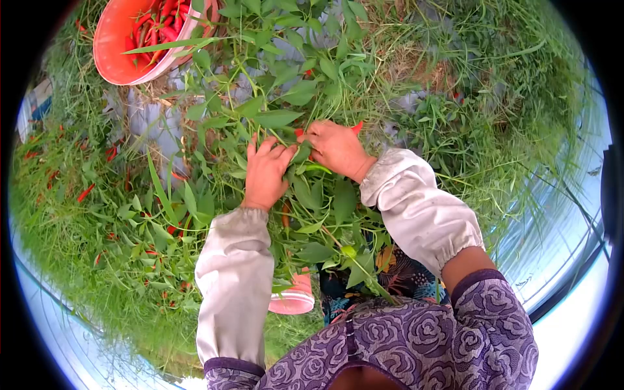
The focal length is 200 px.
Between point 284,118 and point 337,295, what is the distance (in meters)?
0.532

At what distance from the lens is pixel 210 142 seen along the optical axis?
27.77 inches

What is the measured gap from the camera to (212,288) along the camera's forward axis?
10.15 inches

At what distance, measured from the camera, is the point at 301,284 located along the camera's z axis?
3.513ft

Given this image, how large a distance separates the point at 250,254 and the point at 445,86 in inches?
35.13

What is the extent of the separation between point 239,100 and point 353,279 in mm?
666

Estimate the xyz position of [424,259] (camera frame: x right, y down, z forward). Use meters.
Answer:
(0.189, 0.108, 0.289)

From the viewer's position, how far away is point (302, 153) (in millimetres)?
370

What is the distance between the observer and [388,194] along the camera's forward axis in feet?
1.059

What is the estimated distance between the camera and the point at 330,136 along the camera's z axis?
1.127 ft

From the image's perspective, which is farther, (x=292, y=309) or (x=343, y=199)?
(x=292, y=309)

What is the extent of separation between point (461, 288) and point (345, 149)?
11.48 inches

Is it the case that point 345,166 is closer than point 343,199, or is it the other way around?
point 345,166

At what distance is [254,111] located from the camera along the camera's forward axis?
264 millimetres

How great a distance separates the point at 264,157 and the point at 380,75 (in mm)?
596

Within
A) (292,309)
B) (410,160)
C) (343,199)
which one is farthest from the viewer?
(292,309)

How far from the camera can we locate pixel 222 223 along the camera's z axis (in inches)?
12.35

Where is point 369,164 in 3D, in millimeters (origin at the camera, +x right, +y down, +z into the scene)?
(102, -58, 349)

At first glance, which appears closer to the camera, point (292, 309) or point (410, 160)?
point (410, 160)

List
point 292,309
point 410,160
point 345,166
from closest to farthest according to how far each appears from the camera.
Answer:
point 410,160 → point 345,166 → point 292,309

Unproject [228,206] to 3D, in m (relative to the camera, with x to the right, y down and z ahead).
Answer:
(-0.215, 0.026, 0.473)

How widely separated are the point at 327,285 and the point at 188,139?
74.2 centimetres

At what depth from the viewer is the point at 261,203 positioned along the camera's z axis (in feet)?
1.199
